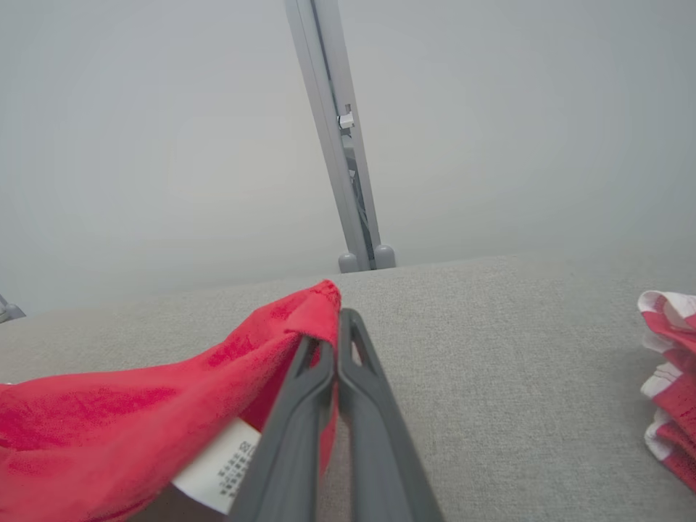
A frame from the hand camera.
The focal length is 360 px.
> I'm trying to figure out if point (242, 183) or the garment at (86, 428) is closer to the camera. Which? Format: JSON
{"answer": "garment at (86, 428)"}
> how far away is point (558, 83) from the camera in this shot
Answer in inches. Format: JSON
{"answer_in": 21.5}
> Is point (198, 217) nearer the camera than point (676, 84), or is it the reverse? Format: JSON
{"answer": "point (676, 84)"}
